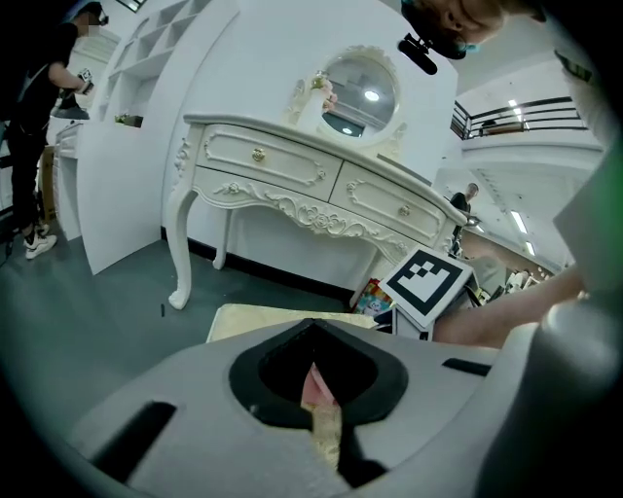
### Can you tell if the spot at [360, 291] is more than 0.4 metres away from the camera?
yes

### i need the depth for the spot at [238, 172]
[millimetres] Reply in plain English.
The z-distance from the camera to the spot at [238, 172] is 324 millimetres.

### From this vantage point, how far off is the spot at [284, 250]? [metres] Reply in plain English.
The distance between the lens and the spot at [284, 250] is 0.87 metres.

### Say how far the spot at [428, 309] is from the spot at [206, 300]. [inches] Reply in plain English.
Taking depth into account, the spot at [428, 309] and the spot at [206, 300] are 33 inches apart.

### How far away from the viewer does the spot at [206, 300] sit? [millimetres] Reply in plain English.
The spot at [206, 300] appears at a camera distance of 620 millimetres.

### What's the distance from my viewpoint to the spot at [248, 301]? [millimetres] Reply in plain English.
The spot at [248, 301] is at a depth of 731 millimetres.

